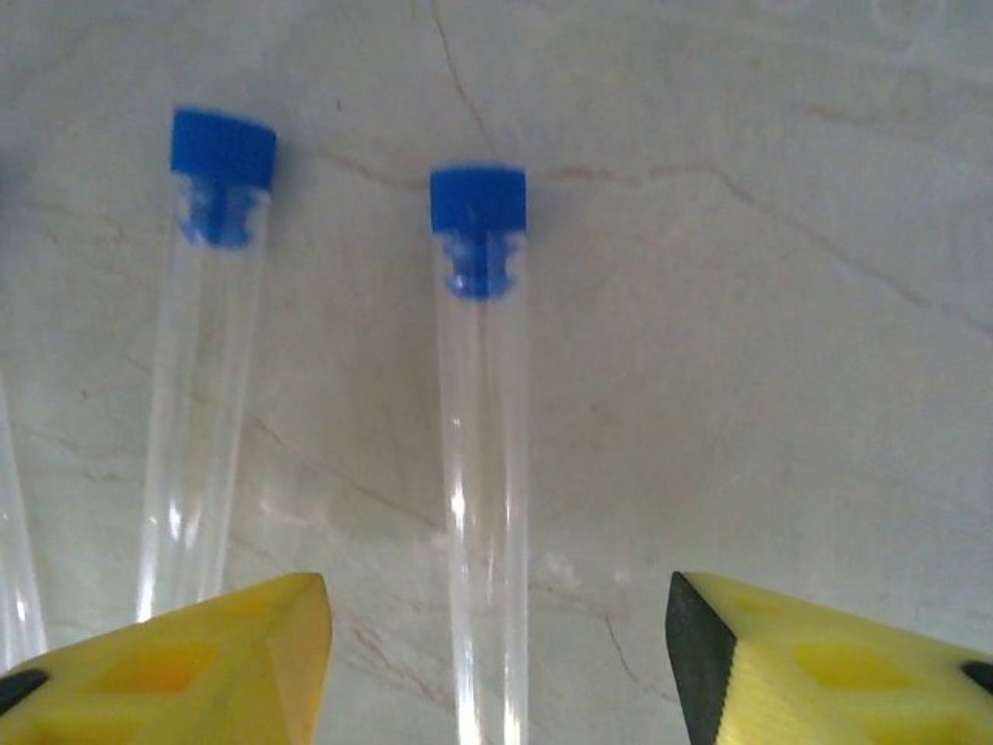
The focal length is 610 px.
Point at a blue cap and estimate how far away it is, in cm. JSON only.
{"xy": [477, 200], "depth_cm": 9.6}
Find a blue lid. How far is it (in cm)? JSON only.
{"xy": [225, 148], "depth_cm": 9.6}
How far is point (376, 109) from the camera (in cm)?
10.3
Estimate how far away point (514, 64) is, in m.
0.101
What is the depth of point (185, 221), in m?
0.108
